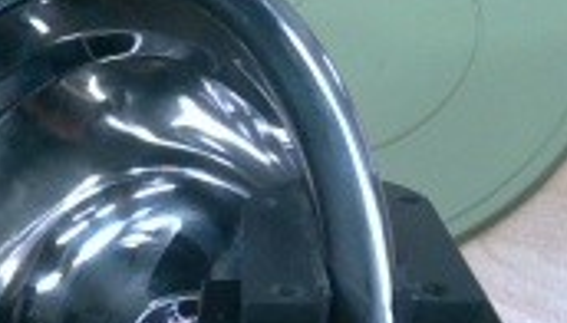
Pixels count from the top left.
depth at the surface at <156, 60>	13.7 cm.
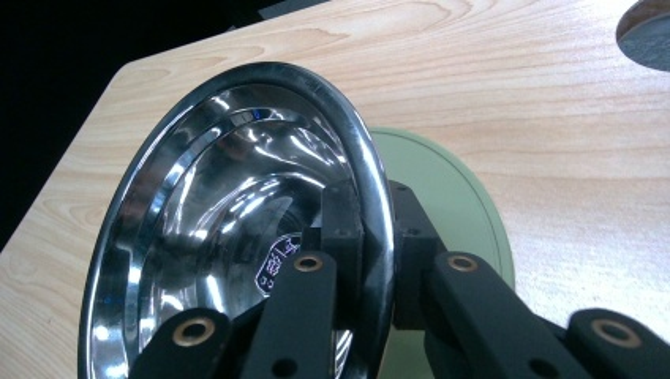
depth at the surface at <394, 354>	12.8 cm.
